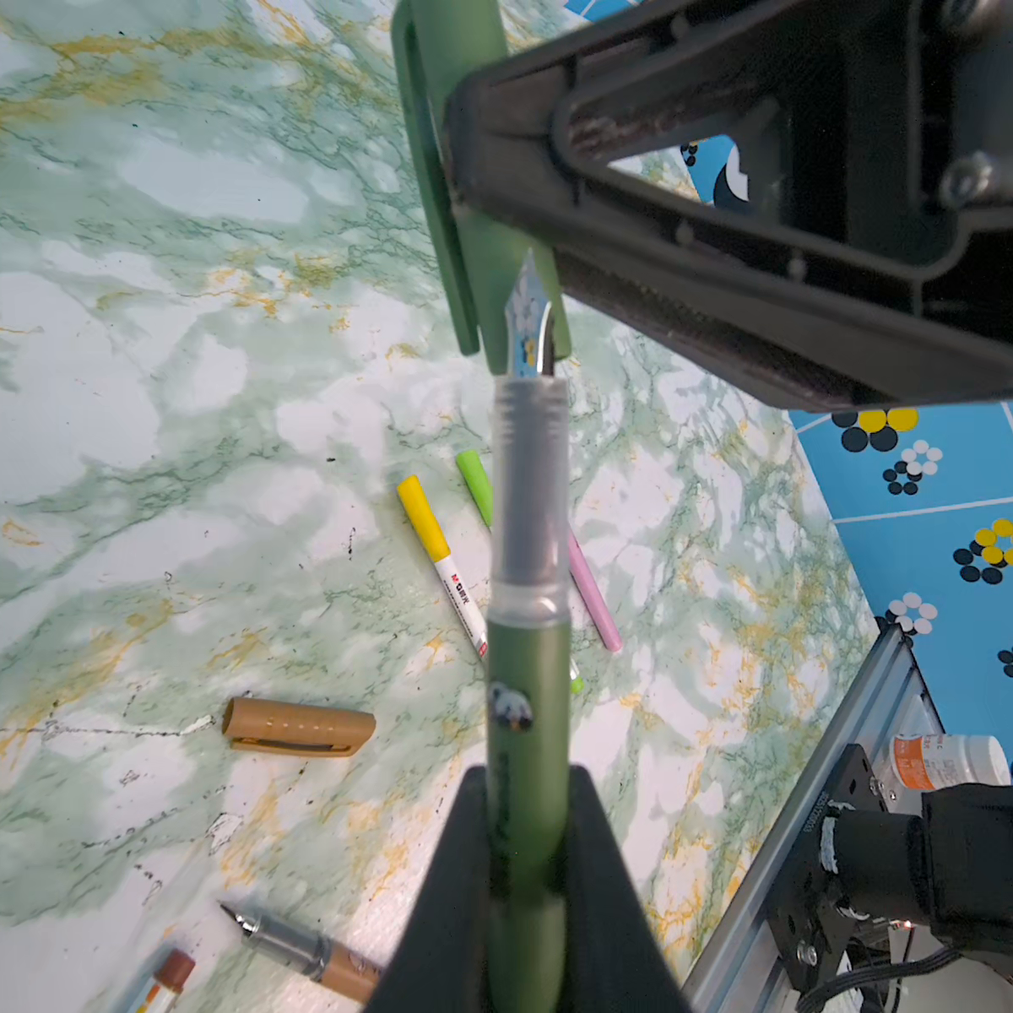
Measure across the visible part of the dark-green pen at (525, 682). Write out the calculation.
Physical size: about 1.1 cm
Opposite edges: (488, 682), (571, 682)
Apparent size = 571 - 488 = 83 px
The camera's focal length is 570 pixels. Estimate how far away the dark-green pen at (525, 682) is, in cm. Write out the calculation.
Depth = focal length * physical size / apparent size = 570 * 1.1 / 83 = 7.6 cm
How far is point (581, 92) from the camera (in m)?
0.076
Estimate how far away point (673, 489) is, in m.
0.450
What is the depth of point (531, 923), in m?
0.072
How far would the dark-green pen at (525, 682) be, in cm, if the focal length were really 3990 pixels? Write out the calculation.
Depth = focal length * physical size / apparent size = 3990 * 1.1 / 83 = 52.9 cm
